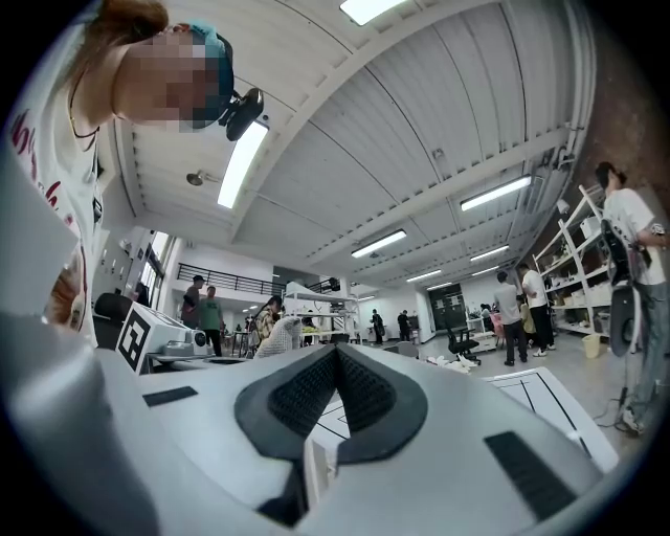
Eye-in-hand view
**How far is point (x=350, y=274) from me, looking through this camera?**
5.115 m or so.

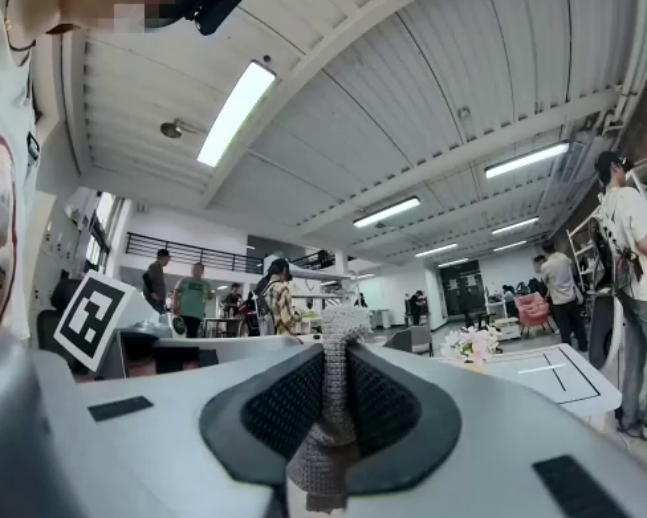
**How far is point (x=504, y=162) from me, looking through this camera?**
1.805 m or so.

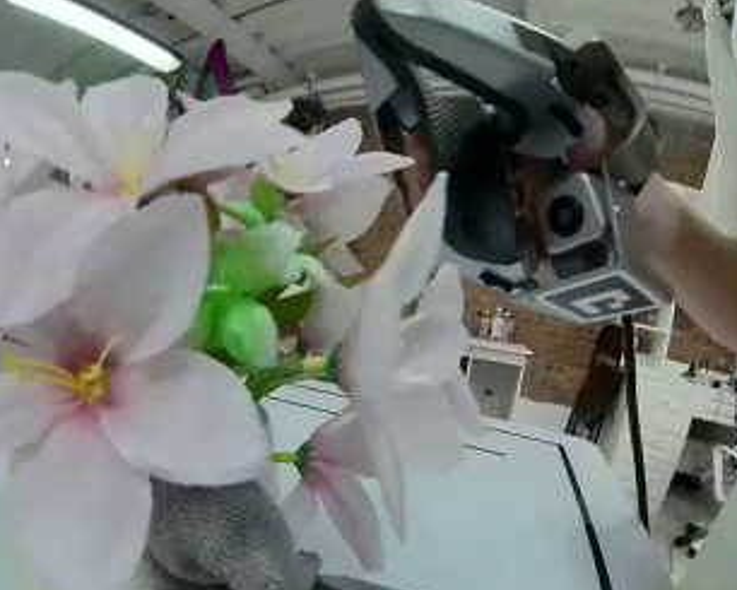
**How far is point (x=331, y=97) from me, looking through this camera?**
3.031 m or so.

